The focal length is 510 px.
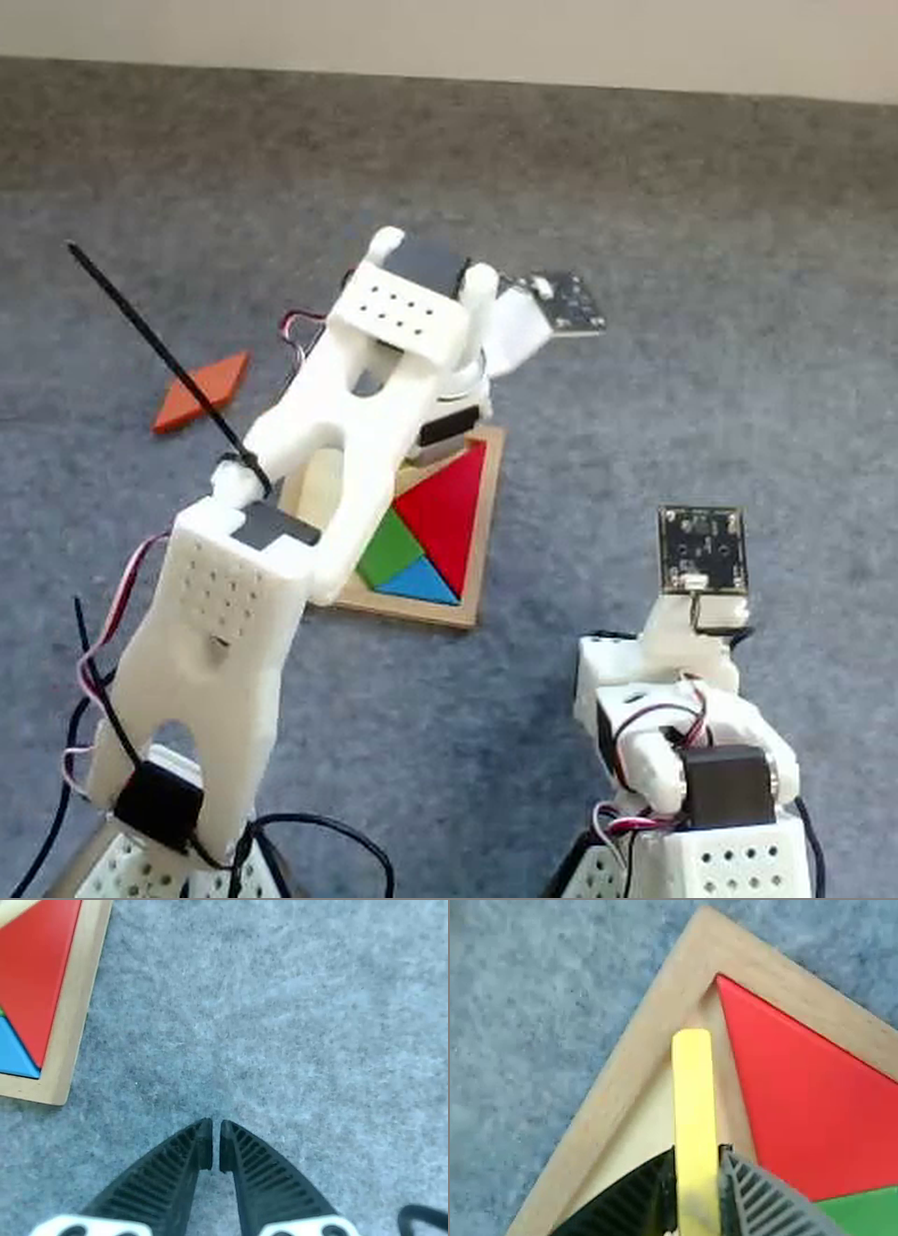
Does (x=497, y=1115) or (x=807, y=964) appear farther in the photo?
(x=497, y=1115)

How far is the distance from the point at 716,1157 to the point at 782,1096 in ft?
0.080

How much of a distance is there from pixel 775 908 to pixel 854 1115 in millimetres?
55

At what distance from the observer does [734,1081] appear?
0.129 metres

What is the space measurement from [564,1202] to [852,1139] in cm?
8.1

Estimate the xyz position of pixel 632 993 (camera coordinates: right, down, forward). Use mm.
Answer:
(-10, -18, 128)

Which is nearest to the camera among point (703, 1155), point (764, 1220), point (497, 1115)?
point (764, 1220)

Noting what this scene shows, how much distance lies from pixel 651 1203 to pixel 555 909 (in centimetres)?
6.9

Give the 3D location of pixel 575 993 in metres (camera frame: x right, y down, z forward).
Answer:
(-0.024, -0.018, 0.129)

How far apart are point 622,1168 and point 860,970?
0.084 m

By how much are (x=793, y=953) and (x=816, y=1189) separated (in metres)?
0.065

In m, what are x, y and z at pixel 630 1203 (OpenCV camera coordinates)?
(-0.009, 0.028, 0.107)

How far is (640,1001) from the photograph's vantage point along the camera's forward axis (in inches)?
5.07

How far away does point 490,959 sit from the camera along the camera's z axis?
0.126 m

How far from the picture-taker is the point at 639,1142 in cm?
14.4

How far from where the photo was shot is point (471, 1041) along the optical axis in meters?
0.136

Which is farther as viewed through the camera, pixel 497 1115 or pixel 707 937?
pixel 497 1115

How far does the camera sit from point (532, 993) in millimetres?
129

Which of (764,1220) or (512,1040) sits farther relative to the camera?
(512,1040)

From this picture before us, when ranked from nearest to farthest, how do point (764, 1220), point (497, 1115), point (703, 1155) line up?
point (764, 1220) < point (703, 1155) < point (497, 1115)

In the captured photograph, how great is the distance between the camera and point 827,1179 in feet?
0.453

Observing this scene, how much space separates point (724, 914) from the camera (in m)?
0.119

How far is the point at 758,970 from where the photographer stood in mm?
115
